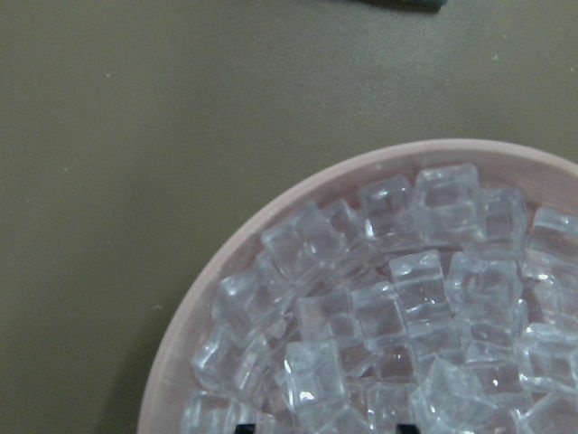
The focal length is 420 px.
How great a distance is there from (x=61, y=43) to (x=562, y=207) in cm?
24.2

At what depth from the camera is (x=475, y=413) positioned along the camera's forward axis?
16.4 cm

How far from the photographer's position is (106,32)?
21.6 cm

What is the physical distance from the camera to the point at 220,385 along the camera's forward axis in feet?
0.522

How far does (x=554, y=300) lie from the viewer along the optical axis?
0.558 feet

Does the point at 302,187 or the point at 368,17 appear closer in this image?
the point at 302,187

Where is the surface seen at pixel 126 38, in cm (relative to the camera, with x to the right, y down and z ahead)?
(-8.5, -9.2, 21.7)

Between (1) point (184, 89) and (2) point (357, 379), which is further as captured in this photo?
(1) point (184, 89)

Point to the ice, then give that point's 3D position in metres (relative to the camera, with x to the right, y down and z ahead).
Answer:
[396,307], at (0.046, 0.040, 0.180)

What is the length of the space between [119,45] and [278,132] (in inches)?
3.68

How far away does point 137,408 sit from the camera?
220mm

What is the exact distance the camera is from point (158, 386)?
124 millimetres

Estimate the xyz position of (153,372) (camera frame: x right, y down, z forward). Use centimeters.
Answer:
(-4.0, 4.6, 12.3)

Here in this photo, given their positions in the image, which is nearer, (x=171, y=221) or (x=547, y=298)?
(x=547, y=298)

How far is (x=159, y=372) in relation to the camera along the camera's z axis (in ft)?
0.404

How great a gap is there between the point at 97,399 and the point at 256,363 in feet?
0.356

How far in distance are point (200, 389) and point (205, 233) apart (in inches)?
3.39

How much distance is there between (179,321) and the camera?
0.124 metres
